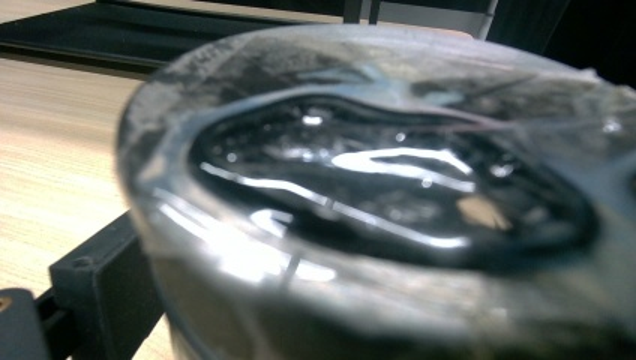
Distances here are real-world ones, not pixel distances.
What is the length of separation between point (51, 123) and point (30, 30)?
19.4 centimetres

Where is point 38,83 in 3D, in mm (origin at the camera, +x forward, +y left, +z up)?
(287, 248, 86)

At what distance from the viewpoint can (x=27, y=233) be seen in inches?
6.25

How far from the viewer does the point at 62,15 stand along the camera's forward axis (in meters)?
0.398

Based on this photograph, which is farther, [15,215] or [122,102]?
[122,102]

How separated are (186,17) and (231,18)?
60 mm

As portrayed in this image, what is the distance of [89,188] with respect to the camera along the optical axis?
0.187 m

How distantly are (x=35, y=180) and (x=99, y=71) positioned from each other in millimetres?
171

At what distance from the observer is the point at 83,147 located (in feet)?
0.713

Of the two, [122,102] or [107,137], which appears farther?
[122,102]

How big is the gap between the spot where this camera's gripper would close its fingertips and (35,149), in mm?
219

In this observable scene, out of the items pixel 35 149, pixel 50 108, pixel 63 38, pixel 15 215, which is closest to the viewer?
pixel 15 215

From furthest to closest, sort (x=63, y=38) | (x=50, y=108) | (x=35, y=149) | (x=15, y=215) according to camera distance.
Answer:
(x=63, y=38), (x=50, y=108), (x=35, y=149), (x=15, y=215)

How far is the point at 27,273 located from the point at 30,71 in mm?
261

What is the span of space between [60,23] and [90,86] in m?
0.164

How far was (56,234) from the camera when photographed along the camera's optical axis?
16.0 centimetres

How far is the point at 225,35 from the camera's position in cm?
38.4

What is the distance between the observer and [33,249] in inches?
5.98

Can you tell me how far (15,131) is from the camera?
0.226m

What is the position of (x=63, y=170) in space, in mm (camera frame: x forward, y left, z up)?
(198, 155, 6)

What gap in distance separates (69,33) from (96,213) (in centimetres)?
29.6

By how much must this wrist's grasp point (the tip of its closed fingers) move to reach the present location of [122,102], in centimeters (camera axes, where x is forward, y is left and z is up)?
(15.5, 17.0, 7.0)

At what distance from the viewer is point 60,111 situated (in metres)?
0.252

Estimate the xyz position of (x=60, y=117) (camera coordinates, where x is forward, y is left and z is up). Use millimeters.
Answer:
(244, 194, 47)
